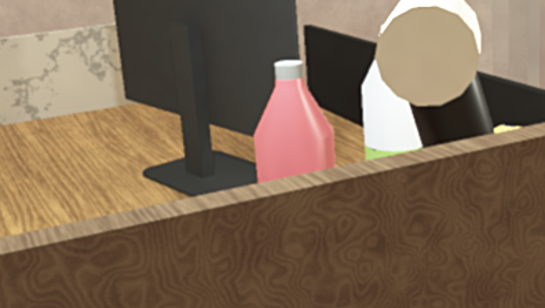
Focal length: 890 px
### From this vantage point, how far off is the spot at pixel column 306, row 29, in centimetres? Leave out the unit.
232

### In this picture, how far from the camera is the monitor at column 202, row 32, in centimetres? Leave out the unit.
150

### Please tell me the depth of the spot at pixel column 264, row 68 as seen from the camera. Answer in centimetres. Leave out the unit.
138

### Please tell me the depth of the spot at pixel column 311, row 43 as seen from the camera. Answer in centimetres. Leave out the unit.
230

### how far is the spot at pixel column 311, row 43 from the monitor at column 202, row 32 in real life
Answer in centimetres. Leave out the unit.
84

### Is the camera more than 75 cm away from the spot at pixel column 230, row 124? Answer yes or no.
Yes.

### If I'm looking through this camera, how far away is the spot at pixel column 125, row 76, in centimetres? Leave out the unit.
176

